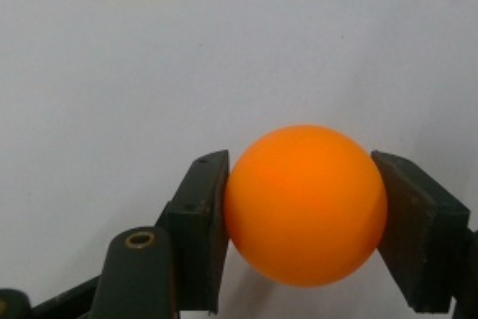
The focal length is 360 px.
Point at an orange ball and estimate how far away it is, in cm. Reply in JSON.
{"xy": [304, 194], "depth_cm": 6.8}
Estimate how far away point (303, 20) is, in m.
0.21
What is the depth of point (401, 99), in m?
0.18
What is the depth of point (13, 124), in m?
0.15
